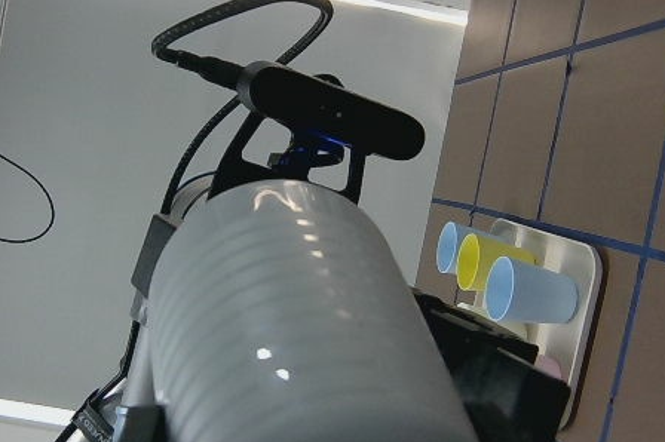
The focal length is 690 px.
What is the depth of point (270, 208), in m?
0.16
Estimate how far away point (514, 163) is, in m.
1.04
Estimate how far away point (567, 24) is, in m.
0.94
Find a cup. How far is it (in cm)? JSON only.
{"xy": [521, 292], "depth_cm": 77.5}
